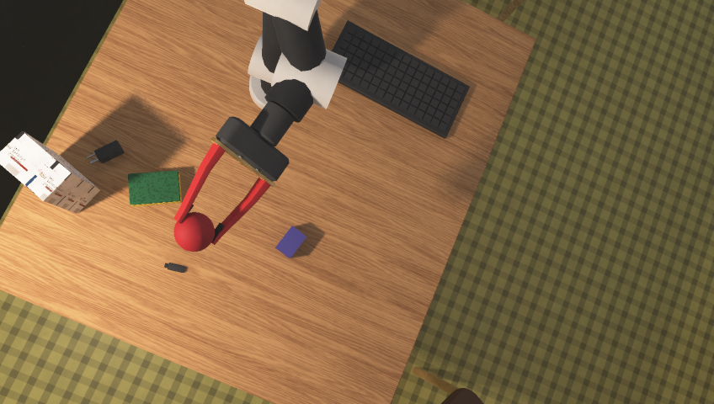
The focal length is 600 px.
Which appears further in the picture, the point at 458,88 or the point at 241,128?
the point at 458,88

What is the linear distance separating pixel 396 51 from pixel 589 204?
4.212 feet

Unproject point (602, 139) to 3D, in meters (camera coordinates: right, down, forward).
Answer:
(0.938, -0.240, 2.283)

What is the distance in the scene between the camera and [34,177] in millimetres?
955

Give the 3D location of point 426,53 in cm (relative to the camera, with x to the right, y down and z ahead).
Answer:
(15.2, -32.6, 131.0)

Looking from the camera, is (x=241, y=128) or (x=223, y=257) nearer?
(x=241, y=128)

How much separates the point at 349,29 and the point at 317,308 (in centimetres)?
58.9

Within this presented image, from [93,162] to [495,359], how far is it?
4.975 ft

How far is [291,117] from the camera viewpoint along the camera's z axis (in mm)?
873

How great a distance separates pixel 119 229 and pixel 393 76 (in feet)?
2.093

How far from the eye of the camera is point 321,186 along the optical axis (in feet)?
4.041

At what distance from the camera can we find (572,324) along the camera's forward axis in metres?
2.167

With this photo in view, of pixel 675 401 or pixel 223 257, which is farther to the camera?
pixel 675 401

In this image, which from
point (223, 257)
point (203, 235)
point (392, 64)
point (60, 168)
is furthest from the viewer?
point (392, 64)

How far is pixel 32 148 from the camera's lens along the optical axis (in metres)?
0.960

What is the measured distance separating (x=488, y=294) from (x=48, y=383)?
146.6 cm

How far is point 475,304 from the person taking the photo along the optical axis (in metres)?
2.112

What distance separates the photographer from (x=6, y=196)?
72.48 inches

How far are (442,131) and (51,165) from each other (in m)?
0.751

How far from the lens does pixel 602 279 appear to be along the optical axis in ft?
7.249

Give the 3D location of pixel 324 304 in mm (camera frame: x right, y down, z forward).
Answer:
(-65, 206, 1202)

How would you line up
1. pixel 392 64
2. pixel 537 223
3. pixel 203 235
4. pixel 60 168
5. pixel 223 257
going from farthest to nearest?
pixel 537 223 → pixel 392 64 → pixel 223 257 → pixel 60 168 → pixel 203 235

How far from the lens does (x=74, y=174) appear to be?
0.985 meters
